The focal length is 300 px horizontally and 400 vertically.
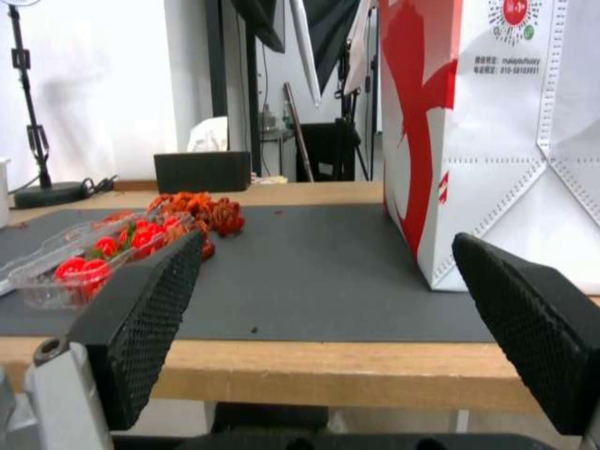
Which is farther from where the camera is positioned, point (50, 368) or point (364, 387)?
point (364, 387)

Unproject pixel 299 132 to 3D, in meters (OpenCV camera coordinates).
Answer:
(-0.011, -0.572, 2.512)

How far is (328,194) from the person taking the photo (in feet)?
2.341

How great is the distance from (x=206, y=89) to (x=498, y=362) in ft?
3.407

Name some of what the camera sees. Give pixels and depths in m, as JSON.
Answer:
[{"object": "shells", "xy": [200, 209], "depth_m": 0.503}, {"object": "bag", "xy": [499, 125], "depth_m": 0.263}]

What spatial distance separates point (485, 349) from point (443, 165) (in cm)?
12.1

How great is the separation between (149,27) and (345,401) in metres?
0.856

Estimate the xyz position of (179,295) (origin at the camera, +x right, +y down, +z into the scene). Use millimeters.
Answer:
(-41, 18, 103)

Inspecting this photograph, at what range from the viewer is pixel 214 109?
3.157 ft

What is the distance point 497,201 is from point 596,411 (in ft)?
0.783

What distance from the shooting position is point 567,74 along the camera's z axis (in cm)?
25.0

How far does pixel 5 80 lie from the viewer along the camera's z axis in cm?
82.0

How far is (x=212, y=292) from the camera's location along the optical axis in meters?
0.318

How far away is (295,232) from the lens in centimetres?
47.7

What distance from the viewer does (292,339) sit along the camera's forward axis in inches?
9.63

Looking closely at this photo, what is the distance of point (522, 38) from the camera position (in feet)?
0.816

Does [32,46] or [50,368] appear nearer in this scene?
[50,368]

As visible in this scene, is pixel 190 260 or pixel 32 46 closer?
pixel 190 260
